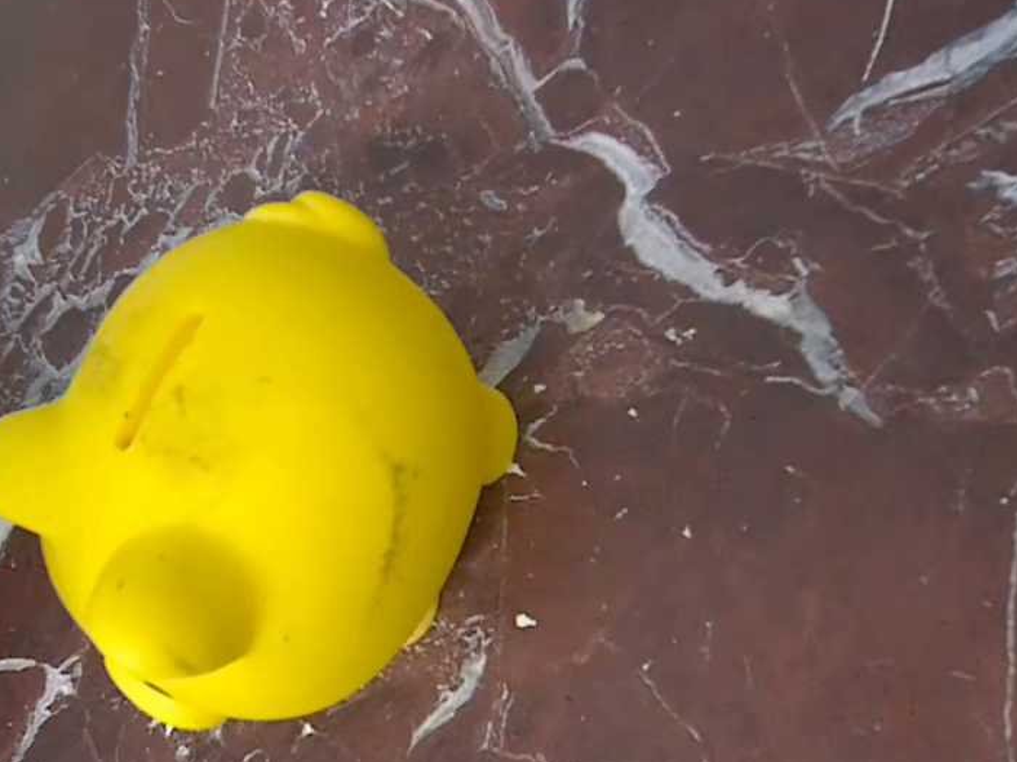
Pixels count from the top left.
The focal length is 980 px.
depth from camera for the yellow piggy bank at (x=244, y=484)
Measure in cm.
20.2
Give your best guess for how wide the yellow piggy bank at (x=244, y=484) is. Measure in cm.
9.9
